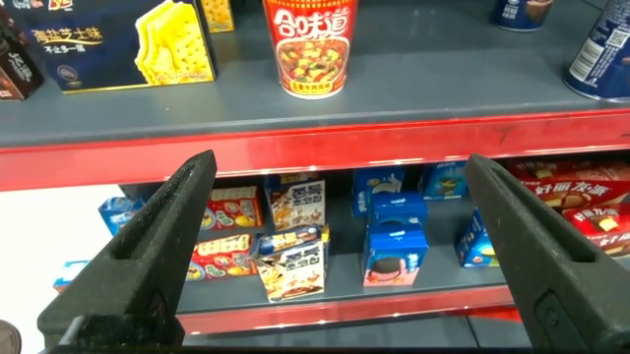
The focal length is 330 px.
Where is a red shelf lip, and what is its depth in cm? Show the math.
Location: (357, 146)
Endpoints: (313, 127), (316, 169)
Apparent span = √((316 - 313)² + (169 - 127)²) = 42 px
True span ≈ 3.9 cm
Distance from the camera = focal length × true span / apparent span = 330 × 3.9 / 42 = 30.6 cm
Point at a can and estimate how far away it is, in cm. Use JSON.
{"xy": [311, 24], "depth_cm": 26.2}
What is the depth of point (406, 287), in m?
0.626
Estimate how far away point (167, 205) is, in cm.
9.6
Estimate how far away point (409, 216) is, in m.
0.586
